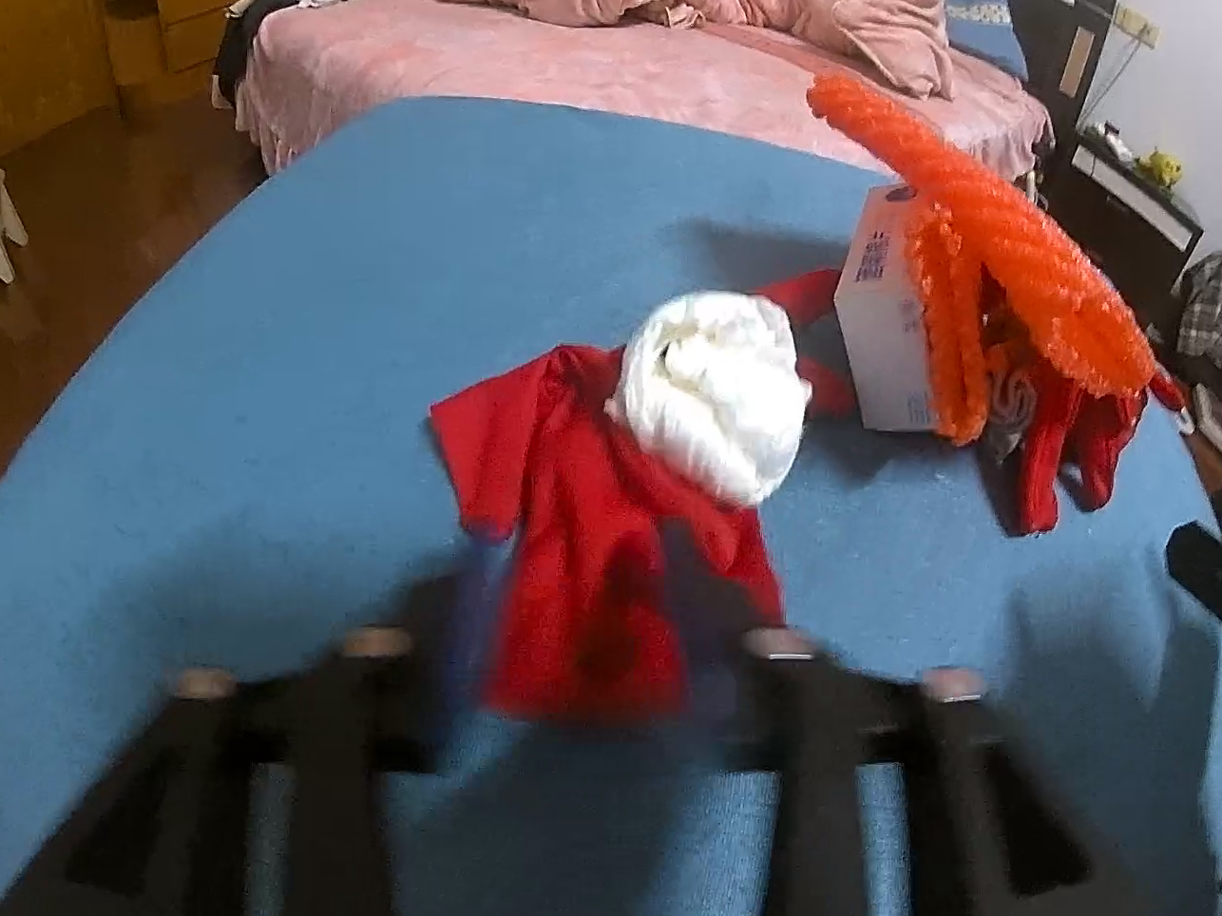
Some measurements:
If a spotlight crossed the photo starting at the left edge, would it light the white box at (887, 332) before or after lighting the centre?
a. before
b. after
b
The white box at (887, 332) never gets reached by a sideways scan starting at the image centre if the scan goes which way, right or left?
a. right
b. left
b
